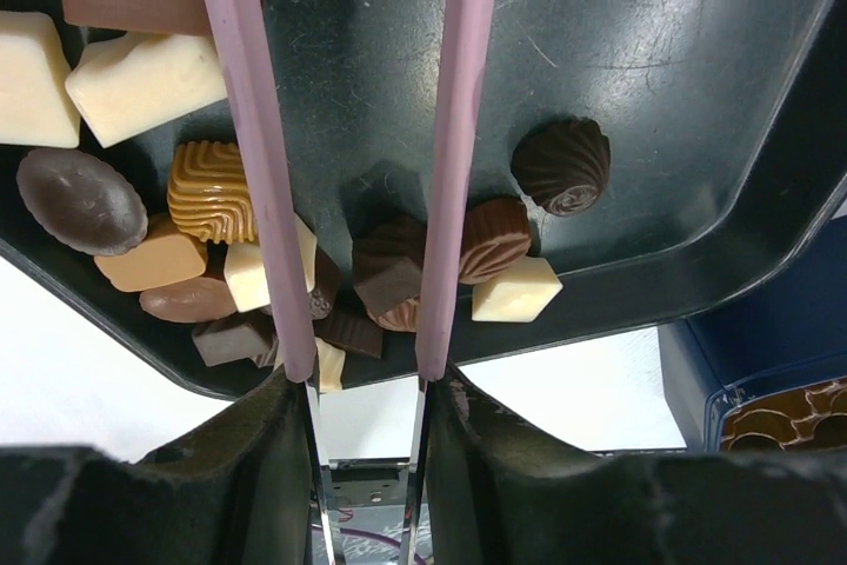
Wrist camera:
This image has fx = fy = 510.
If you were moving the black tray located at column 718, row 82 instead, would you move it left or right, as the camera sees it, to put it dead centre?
left

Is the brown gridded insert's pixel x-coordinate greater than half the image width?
yes

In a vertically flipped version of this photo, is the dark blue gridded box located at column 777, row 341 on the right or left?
right

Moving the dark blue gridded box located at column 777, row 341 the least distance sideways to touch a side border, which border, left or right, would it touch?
right

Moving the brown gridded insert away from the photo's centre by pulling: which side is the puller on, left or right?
right

